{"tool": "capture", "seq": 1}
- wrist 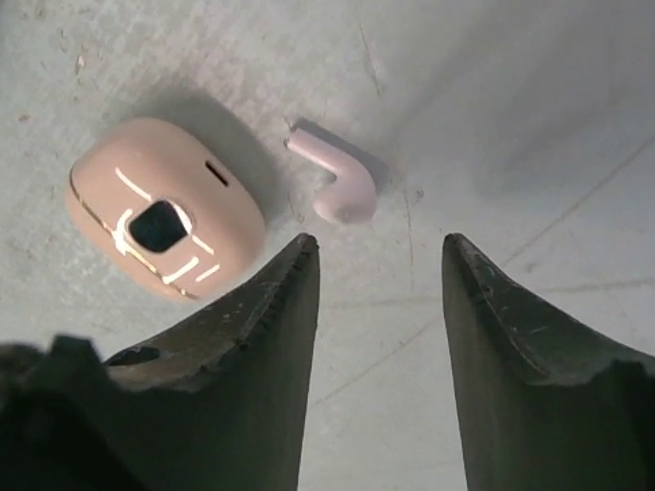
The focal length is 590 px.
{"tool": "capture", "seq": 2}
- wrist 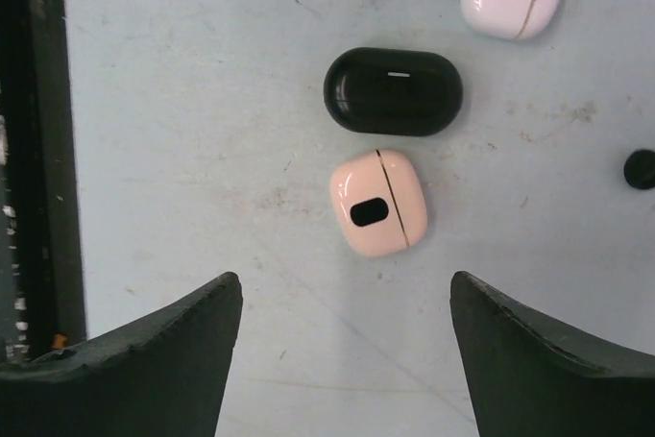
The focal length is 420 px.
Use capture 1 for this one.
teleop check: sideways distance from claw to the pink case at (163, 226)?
Left 0.056 m.
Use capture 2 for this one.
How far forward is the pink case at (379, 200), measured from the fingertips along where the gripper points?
About 0.058 m.
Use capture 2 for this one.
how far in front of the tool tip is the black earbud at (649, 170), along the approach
About 0.080 m.
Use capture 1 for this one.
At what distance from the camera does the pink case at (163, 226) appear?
About 0.153 m.
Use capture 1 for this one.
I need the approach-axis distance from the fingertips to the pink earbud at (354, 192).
About 0.021 m.
